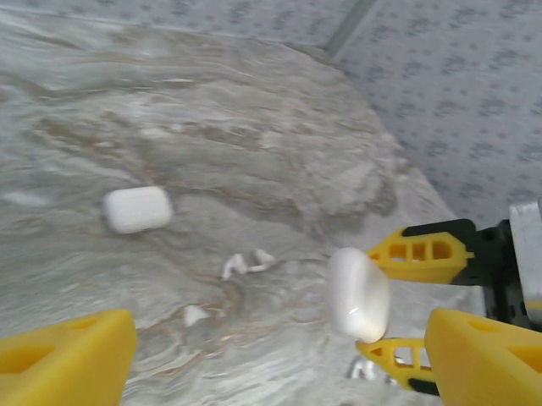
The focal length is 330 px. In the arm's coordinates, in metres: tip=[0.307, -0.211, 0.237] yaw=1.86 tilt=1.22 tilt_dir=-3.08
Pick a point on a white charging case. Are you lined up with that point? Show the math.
White charging case: at (138, 209)
Spot straight below the gripper: below the image
Gap right in the image ≈ -0.033 m
Gap up in the image ≈ 0.162 m
Image right, in the arm's axes = (cos(yaw), sin(yaw)) = (cos(1.86), sin(1.86)) = (-0.285, 0.958)
Image up, in the arm's axes = (-sin(yaw), cos(yaw)) = (-0.958, -0.285)
Move = gap right × image right + gap up × image up = -0.033 × (-0.285, 0.958) + 0.162 × (-0.958, -0.285) = (-0.146, -0.078) m
Target = tip + move = (0.307, -0.211) + (-0.146, -0.078) = (0.161, -0.289) m
Length of the move = √((-0.146)² + (-0.078)²) = 0.166 m
Lined up (within 0.02 m)? 0.166 ≥ 0.02, so no
